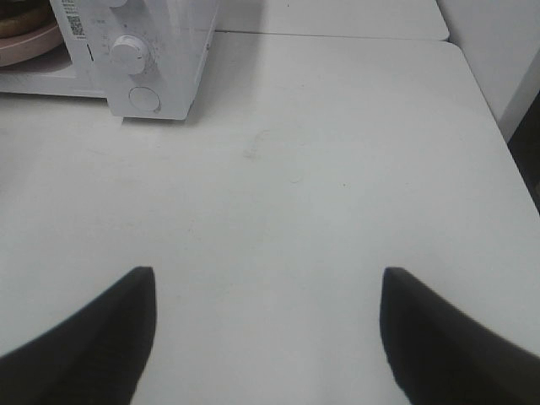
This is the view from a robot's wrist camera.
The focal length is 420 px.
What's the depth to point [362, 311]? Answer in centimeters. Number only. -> 37.5
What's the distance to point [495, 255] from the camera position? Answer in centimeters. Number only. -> 41.8
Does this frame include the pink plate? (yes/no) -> yes
